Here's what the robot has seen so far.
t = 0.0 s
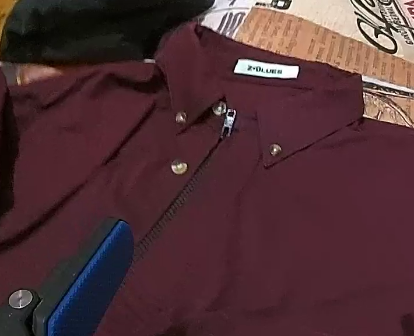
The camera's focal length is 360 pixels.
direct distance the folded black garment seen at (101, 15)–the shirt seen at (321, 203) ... 31.1 centimeters.
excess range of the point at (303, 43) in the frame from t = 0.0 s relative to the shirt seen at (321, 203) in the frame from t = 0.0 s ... 12.3 centimeters.
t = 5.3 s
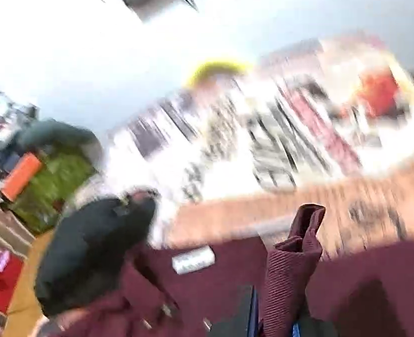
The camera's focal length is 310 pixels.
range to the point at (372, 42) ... 65.0 centimeters.
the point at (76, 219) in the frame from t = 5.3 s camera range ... 62.3 centimeters.
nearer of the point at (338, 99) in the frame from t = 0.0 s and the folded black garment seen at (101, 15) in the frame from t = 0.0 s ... The point at (338, 99) in the frame from t = 0.0 s.
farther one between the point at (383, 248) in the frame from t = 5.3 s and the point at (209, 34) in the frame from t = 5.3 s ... The point at (209, 34) in the frame from t = 5.3 s.
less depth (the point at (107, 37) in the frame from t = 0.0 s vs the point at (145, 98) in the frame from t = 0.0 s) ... The point at (145, 98) in the frame from t = 0.0 s.
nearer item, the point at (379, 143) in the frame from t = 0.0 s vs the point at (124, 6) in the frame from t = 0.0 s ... The point at (379, 143) in the frame from t = 0.0 s.
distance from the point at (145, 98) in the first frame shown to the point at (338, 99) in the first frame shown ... 18.1 centimeters.
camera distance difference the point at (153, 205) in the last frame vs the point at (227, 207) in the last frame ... 10.0 centimeters.
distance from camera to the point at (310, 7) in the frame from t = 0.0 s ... 40.3 centimeters.
